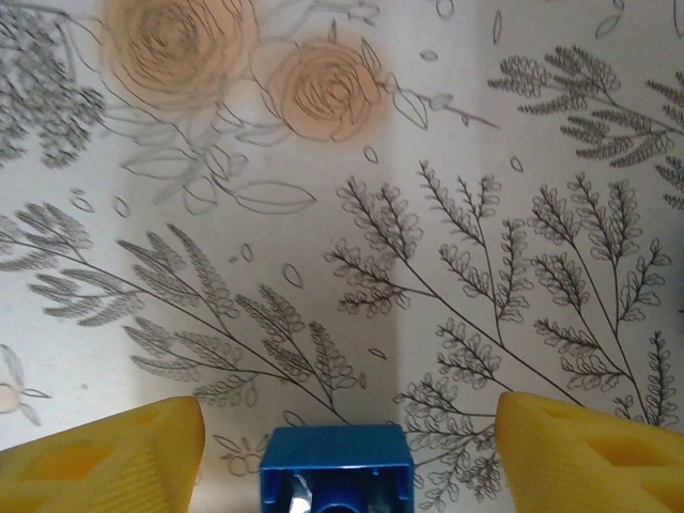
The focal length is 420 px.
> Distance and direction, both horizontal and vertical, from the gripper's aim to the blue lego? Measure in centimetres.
Left: 0.3cm, down: 0.2cm.
